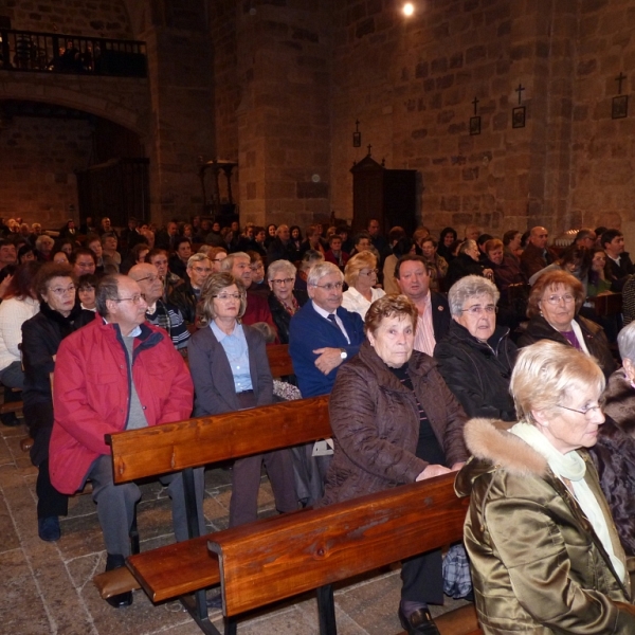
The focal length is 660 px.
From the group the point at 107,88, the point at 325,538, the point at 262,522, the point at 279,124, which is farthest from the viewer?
the point at 107,88

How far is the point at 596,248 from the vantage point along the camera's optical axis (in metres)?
6.92

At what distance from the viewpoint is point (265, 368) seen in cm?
374

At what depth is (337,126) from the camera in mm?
14430

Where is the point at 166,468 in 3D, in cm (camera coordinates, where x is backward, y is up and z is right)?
(-281, -65, -65)

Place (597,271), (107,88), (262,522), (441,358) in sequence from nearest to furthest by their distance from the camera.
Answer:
1. (262,522)
2. (441,358)
3. (597,271)
4. (107,88)

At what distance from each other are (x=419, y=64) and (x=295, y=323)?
31.3 feet

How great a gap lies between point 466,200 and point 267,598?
10.2 metres

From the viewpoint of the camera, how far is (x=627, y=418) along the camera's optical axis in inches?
85.8

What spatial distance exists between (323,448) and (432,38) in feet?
33.2

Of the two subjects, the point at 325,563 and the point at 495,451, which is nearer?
the point at 495,451

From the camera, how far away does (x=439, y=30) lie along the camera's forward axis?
37.6ft

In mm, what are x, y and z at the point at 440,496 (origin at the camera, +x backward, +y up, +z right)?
(-2266, -620, 426)

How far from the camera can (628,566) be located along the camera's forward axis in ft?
6.50

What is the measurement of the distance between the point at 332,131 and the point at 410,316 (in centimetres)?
1251

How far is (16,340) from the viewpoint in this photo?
4.52 meters

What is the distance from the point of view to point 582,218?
9.84 meters

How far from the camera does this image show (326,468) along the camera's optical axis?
3.58 metres

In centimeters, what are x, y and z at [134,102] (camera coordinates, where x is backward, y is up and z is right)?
(-1739, 571, -484)

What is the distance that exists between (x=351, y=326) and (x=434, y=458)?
4.90ft

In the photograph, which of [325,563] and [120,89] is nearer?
[325,563]

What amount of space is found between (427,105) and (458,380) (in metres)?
9.83

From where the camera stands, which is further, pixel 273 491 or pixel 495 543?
pixel 273 491
